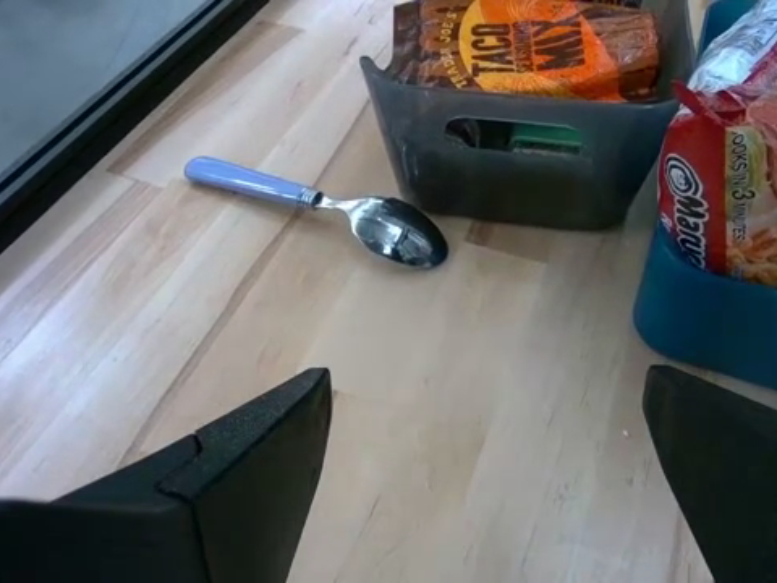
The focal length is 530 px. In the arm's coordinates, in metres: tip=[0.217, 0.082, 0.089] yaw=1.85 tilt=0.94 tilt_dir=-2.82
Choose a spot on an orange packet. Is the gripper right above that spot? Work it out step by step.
Orange packet: pixel (543, 39)
Going straight down, the gripper lands at: (484, 504)
Offset right in the picture: about 0.035 m
Offset up in the picture: about 0.193 m
Picture right, in the arm's axes = (cos(yaw), sin(yaw)) = (cos(1.85), sin(1.85)) = (-0.276, 0.961)
Picture up, in the arm's axes = (-sin(yaw), cos(yaw)) = (-0.961, -0.276)
Move = offset right * picture right + offset up * picture up = 0.035 * (-0.276, 0.961) + 0.193 * (-0.961, -0.276) = (-0.195, -0.020) m
Target = tip + move = (0.217, 0.082) + (-0.195, -0.020) = (0.022, 0.062) m
Distance to move = sqrt((-0.195)^2 + (-0.020)^2) = 0.196 m
Lined up (within 0.02 m)? 0.196 >= 0.02, so no
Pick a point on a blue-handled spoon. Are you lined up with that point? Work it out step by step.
Blue-handled spoon: pixel (324, 204)
Going straight down, the gripper lands at: (484, 504)
Offset right in the picture: about -0.076 m
Offset up in the picture: about 0.145 m
Picture right, in the arm's axes = (cos(yaw), sin(yaw)) = (cos(1.85), sin(1.85)) = (-0.276, 0.961)
Picture up, in the arm's axes = (-sin(yaw), cos(yaw)) = (-0.961, -0.276)
Move = offset right * picture right + offset up * picture up = -0.076 * (-0.276, 0.961) + 0.145 * (-0.961, -0.276) = (-0.118, -0.113) m
Target = tip + move = (0.217, 0.082) + (-0.118, -0.113) = (0.099, -0.031) m
Distance to move = sqrt((-0.118)^2 + (-0.113)^2) = 0.163 m
Lined up (within 0.02 m)? 0.163 >= 0.02, so no
